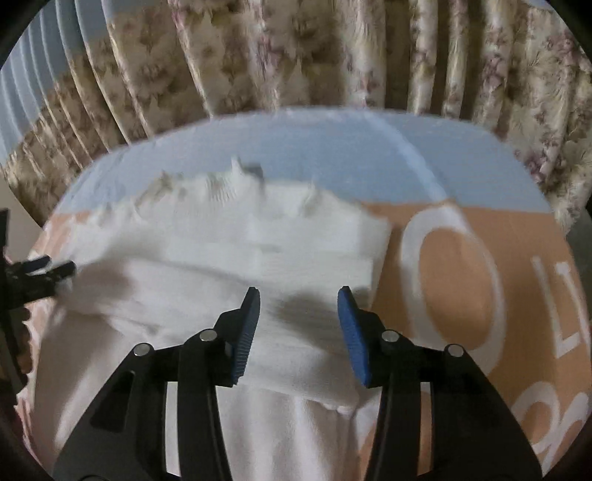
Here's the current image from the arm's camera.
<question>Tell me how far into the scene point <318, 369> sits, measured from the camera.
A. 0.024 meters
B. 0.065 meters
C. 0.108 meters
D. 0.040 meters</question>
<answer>C</answer>
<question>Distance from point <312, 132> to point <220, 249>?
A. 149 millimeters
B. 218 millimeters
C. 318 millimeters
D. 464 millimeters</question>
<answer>B</answer>
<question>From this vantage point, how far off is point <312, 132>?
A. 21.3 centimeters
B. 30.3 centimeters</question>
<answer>B</answer>
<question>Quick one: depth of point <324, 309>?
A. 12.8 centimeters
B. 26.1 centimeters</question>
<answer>A</answer>
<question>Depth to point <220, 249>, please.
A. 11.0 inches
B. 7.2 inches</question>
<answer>B</answer>
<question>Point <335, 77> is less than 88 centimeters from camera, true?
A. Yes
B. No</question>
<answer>A</answer>
